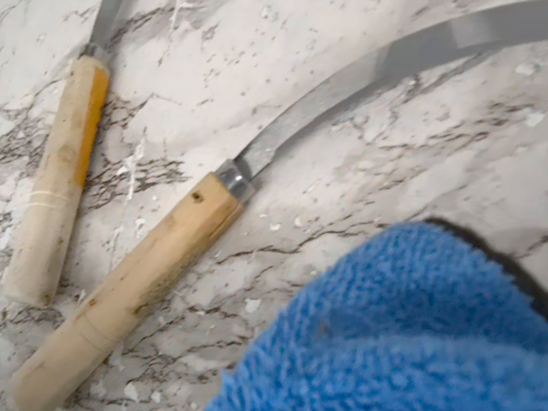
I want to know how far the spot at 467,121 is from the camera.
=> roughly 20.1 cm
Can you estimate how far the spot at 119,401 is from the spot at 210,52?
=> roughly 16.2 cm
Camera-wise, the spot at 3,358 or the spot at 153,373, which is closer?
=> the spot at 153,373
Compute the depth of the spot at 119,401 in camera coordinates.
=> roughly 21.6 cm
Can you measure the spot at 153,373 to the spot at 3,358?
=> roughly 10.0 cm
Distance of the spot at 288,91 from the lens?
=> roughly 24.1 cm
